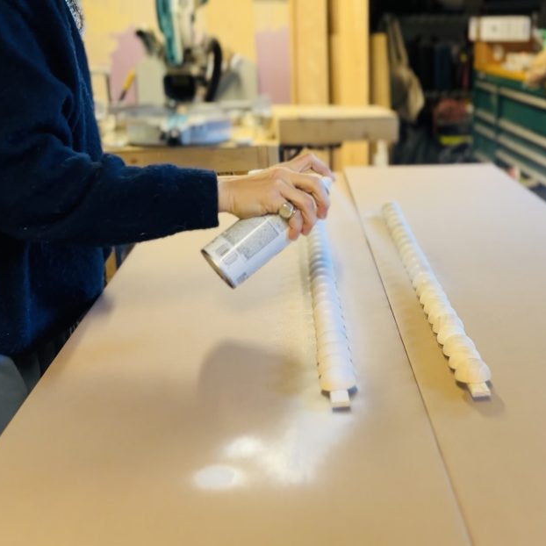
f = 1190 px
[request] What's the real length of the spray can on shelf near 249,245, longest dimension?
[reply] 0.18 meters
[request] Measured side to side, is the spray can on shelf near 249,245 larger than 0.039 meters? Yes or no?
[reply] yes
